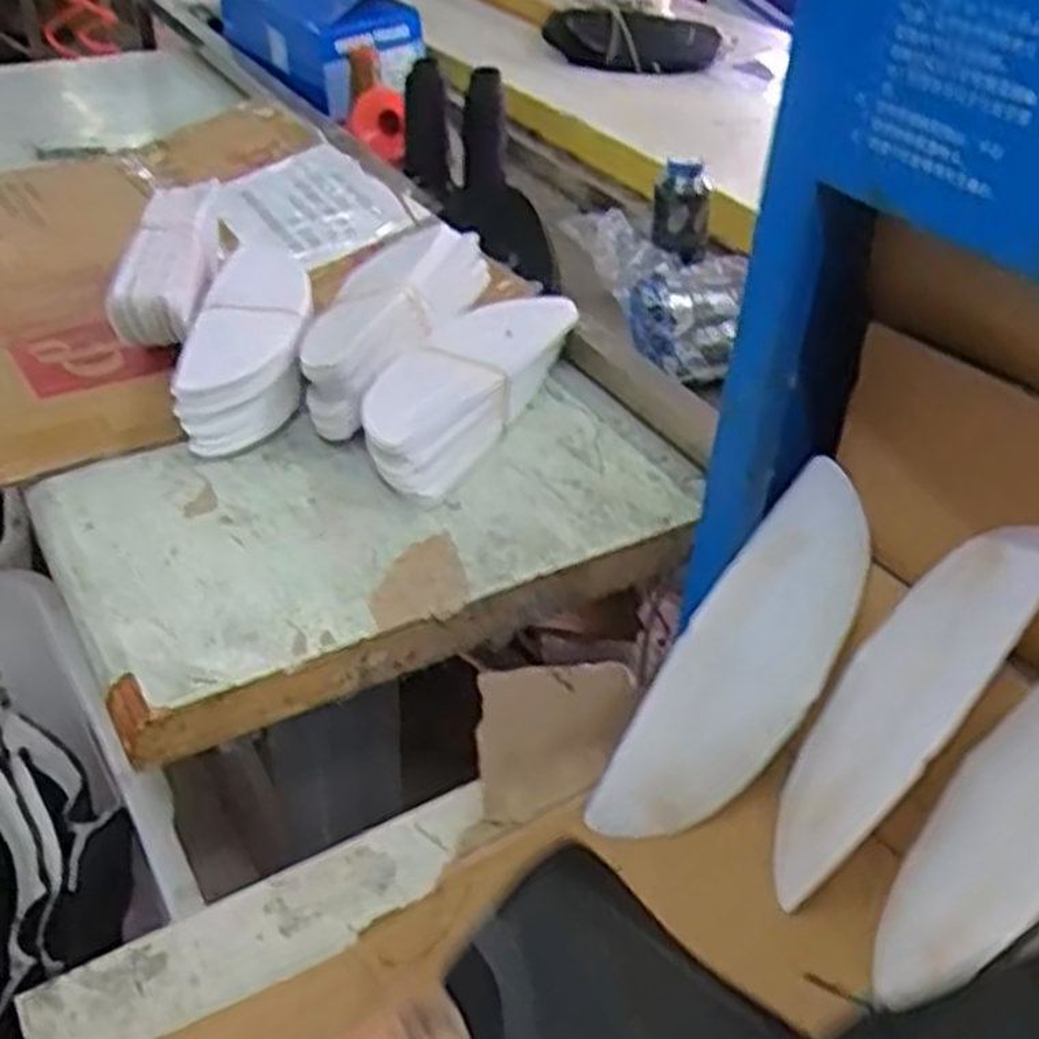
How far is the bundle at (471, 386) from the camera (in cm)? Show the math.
Endpoints: (565, 297), (388, 486)
Actual size ≈ 18.5 cm
Apparent size = √((565 - 388)² + (486 - 297)²) = 259 px
Focal length ≈ 1070 px
Distance = focal length × actual size / apparent size = 1070 × 18.5 / 259 = 76.4 cm
